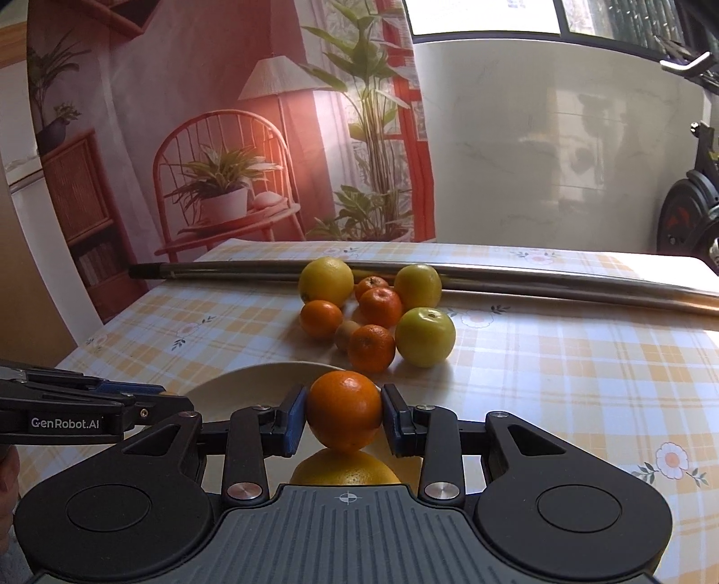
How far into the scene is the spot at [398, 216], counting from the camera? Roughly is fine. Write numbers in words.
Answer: one thousand one hundred twenty-four millimetres
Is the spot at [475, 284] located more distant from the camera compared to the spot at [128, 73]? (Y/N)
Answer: N
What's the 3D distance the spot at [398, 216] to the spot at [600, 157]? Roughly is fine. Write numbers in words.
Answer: eight hundred eighty-eight millimetres
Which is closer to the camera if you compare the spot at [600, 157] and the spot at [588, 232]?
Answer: the spot at [600, 157]
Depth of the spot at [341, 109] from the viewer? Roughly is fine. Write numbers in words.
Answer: eight hundred ninety-six millimetres
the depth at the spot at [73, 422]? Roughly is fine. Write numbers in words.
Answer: one hundred one millimetres
